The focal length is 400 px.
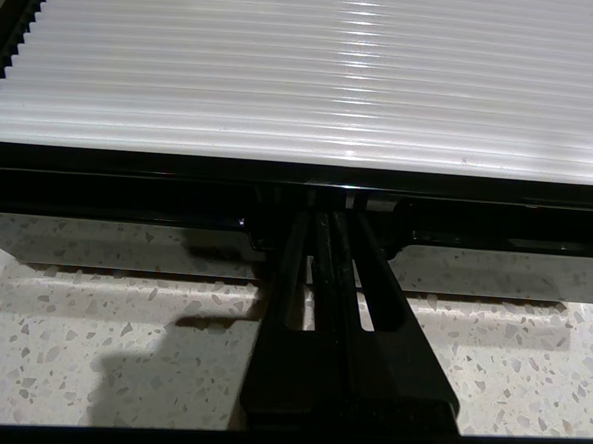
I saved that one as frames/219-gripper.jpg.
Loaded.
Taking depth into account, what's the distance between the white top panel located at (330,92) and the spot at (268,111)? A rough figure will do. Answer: 20 millimetres.
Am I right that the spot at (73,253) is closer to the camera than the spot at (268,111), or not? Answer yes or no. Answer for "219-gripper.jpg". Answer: No.
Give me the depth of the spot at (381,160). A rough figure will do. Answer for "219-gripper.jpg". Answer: 109 millimetres.
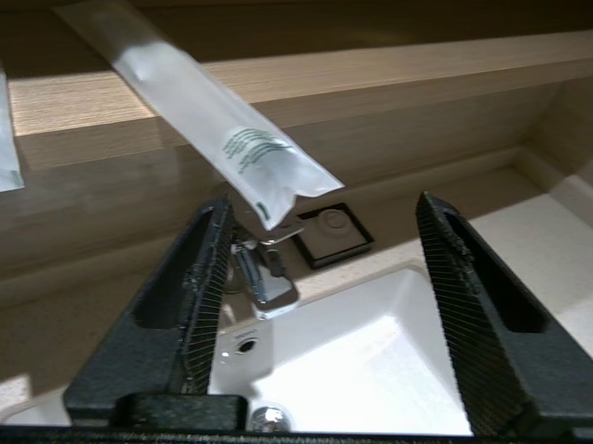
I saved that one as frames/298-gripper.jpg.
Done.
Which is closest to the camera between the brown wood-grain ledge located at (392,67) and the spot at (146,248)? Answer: The brown wood-grain ledge located at (392,67).
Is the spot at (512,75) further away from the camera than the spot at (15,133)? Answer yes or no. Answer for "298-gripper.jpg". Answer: Yes.
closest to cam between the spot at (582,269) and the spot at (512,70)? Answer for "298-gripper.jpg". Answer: The spot at (512,70).
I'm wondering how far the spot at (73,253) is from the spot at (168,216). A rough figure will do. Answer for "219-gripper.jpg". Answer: 49 millimetres.
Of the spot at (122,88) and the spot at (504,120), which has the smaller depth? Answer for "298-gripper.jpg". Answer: The spot at (122,88).
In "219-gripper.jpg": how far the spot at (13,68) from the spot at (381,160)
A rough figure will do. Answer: 109 millimetres.
